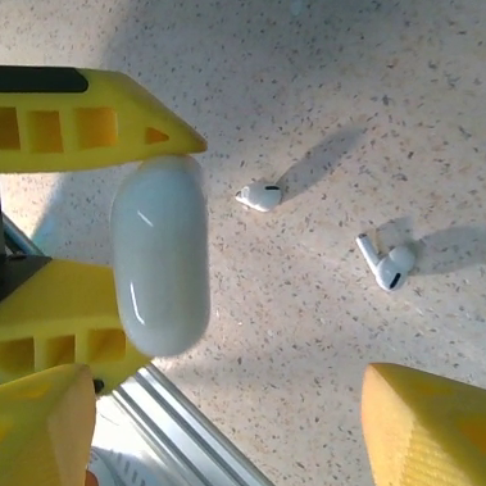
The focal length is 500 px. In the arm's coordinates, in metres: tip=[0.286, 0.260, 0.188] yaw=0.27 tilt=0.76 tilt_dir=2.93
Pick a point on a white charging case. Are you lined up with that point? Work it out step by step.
White charging case: pixel (158, 275)
Going straight down, the gripper lands at: (478, 236)
Offset right in the picture ≈ -0.022 m
Offset up in the picture ≈ 0.017 m (measured in the arm's xy plane; from this camera angle, the point appears below the landing spot)
Picture right, in the arm's axes = (cos(yaw), sin(yaw)) = (cos(0.27), sin(0.27)) = (0.964, 0.267)
Picture up, in the arm's axes = (-sin(yaw), cos(yaw)) = (-0.267, 0.964)
Move = offset right * picture right + offset up * picture up = -0.022 * (0.964, 0.267) + 0.017 * (-0.267, 0.964) = (-0.026, 0.011) m
Goal = tip + move = (0.286, 0.260) + (-0.026, 0.011) = (0.260, 0.271) m
Length of the move = sqrt((-0.026)^2 + 0.011^2) = 0.028 m
Lined up (within 0.02 m)? 0.028 >= 0.02, so no
